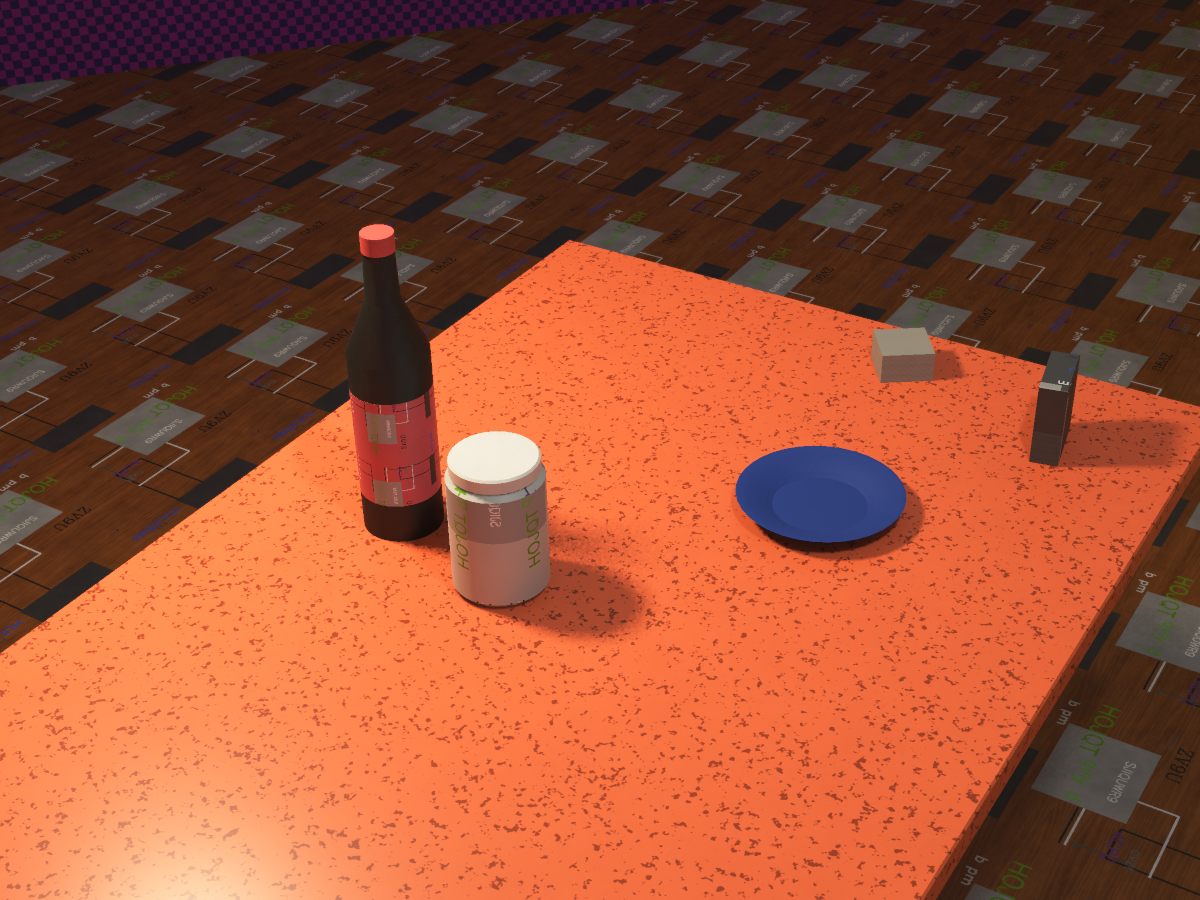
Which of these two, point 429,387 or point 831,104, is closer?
point 429,387

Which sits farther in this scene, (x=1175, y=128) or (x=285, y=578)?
(x=1175, y=128)

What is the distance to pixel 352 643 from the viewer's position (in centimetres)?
155.2

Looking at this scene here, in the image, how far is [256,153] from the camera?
14.060 ft

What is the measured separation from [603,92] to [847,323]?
8.803 feet

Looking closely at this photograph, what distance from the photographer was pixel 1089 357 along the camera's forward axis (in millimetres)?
3412

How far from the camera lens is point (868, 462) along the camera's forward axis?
5.710 feet

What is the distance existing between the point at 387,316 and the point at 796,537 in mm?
420

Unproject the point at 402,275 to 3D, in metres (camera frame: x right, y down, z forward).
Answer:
(-0.412, -0.364, 3.747)

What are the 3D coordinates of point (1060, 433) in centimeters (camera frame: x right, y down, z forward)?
(44.5, -1.6, 173.6)

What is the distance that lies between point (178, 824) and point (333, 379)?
81.74 inches

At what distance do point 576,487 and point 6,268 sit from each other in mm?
2443

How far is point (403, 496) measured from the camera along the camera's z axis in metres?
1.65

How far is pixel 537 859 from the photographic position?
1.34 meters

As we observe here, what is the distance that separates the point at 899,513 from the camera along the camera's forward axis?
1.67 m

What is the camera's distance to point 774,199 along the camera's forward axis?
401.8 cm

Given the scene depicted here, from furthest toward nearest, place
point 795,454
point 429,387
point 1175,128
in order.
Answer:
1. point 1175,128
2. point 795,454
3. point 429,387
